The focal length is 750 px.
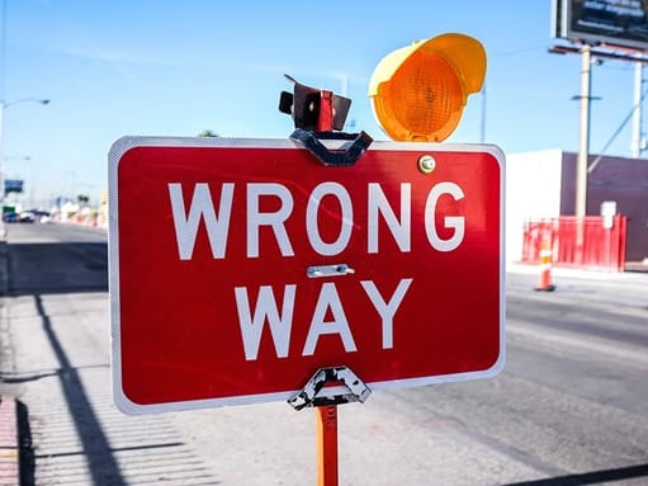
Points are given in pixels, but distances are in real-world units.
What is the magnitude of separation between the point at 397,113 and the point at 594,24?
29987 millimetres

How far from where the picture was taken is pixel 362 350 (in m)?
2.09

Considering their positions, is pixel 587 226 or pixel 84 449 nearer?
pixel 84 449

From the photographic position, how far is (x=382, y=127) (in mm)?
2283

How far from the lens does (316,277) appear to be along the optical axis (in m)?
2.02

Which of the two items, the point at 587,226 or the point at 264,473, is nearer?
the point at 264,473

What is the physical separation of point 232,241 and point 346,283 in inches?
13.4

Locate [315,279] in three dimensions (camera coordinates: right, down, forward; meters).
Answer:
(-0.02, 0.10, 2.02)

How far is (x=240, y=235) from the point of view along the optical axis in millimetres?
1953

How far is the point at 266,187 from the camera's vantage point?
1.97 m

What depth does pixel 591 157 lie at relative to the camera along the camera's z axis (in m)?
33.9

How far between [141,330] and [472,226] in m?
0.99

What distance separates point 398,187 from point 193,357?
0.73 meters

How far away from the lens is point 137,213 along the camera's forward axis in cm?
187

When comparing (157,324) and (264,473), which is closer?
(157,324)

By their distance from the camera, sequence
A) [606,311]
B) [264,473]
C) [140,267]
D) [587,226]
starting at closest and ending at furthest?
[140,267], [264,473], [606,311], [587,226]

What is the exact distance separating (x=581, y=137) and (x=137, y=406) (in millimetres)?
28641

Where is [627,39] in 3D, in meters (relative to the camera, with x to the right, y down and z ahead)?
(12.25, -8.20, 29.90)

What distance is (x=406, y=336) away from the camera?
215 cm

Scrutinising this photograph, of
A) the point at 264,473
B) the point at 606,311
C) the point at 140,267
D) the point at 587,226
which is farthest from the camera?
the point at 587,226

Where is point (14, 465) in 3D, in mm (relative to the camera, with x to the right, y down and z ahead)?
(-2023, 1452, 4931)

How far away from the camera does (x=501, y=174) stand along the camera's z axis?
2.27m

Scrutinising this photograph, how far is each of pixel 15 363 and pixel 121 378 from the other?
766cm
